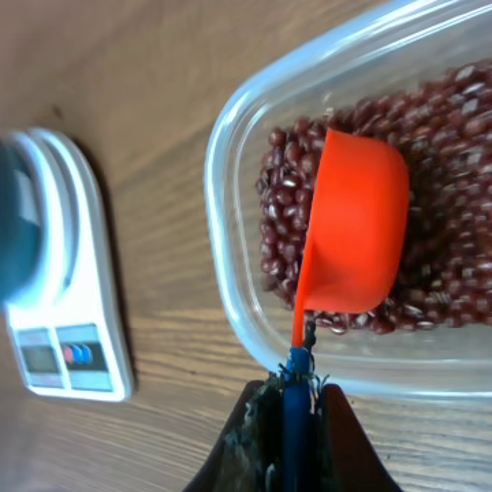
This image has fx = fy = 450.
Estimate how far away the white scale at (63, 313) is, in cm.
36.1
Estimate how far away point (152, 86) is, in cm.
30.7
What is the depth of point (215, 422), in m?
0.290
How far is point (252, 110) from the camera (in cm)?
16.5
